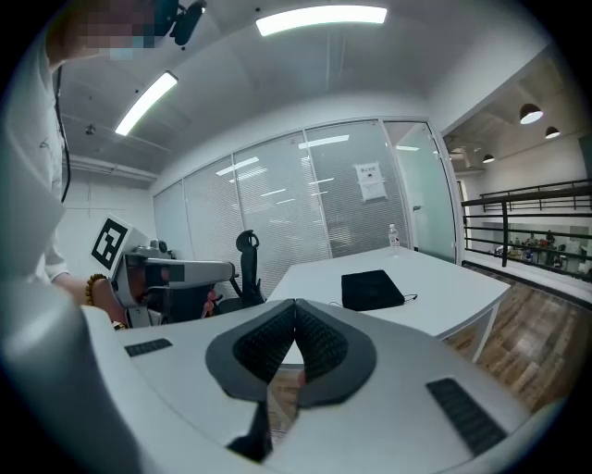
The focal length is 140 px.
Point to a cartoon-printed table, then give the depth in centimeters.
The camera can't see the cartoon-printed table from here.
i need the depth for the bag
The estimated depth of the bag from the camera is 55cm.
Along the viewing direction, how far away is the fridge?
This photo doesn't show any fridge.
